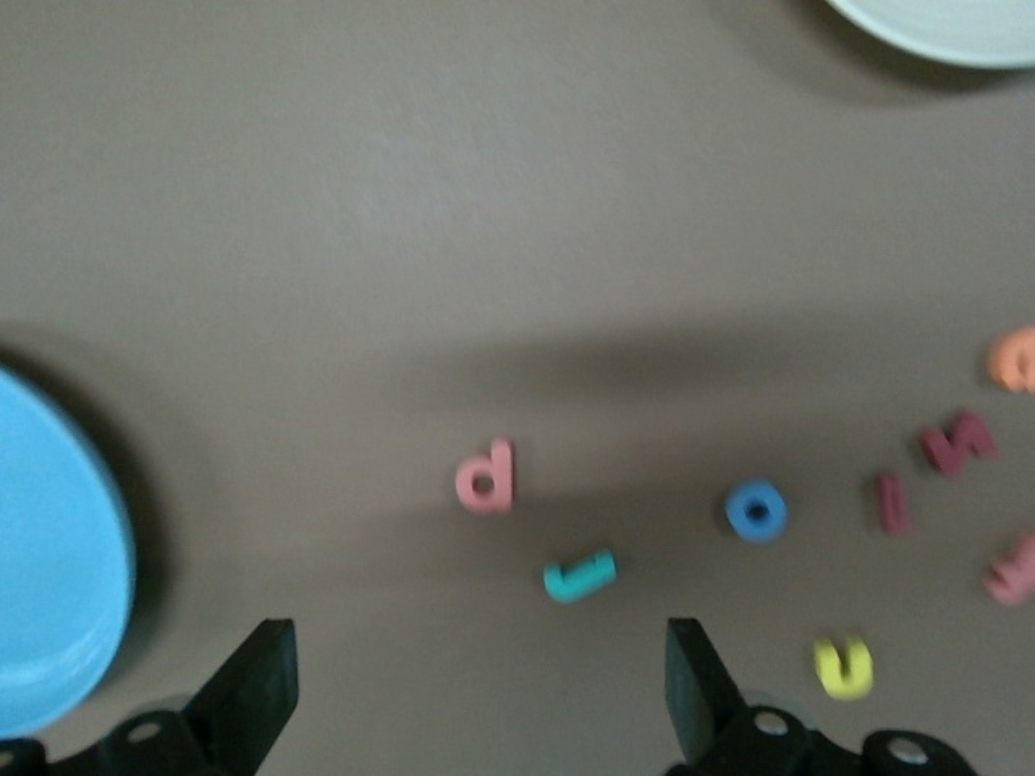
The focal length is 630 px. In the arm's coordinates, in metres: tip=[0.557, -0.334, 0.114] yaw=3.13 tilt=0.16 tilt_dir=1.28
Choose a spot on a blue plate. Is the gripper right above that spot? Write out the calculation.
Blue plate: at (67, 540)
Spot straight below the gripper: (511, 469)
Error right in the picture ≈ -0.211 m
Error up in the picture ≈ -0.031 m
Picture right, in the arm's axes = (cos(yaw), sin(yaw)) = (cos(3.13), sin(3.13)) = (-1.000, 0.012)
Picture up, in the arm's axes = (-sin(yaw), cos(yaw)) = (-0.012, -1.000)
Move = error right × picture right + error up × picture up = -0.211 × (-1.000, 0.012) + (-0.031) × (-0.012, -1.000) = (0.211, 0.028) m
Target = tip + move = (0.557, -0.334) + (0.211, 0.028) = (0.768, -0.306) m
Distance to move = √(0.211² + 0.028²) = 0.213 m
Lined up (within 0.02 m)? 0.213 ≥ 0.02, so no
